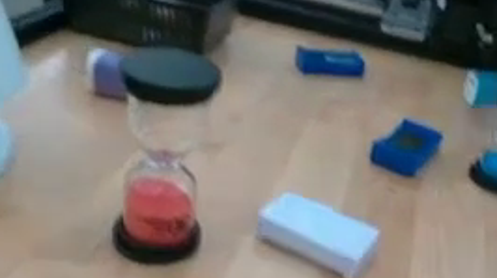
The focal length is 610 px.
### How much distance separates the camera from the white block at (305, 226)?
330 mm

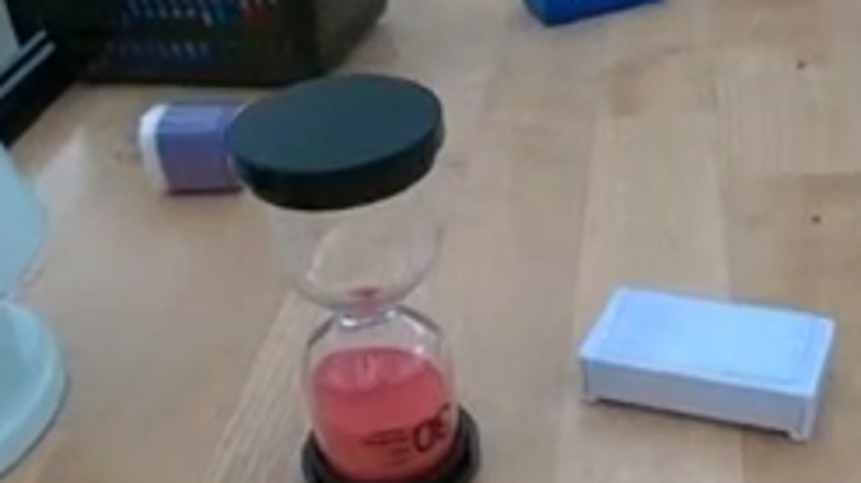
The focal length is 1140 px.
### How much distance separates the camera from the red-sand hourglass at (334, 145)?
228 mm

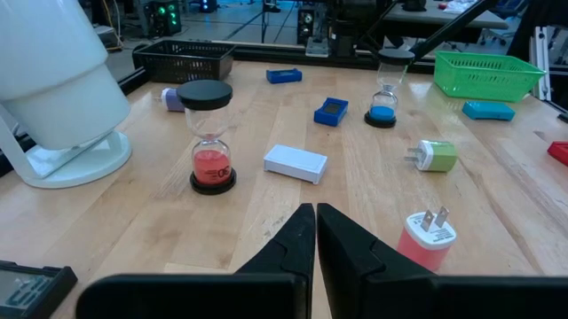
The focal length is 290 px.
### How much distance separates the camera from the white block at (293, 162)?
297 mm

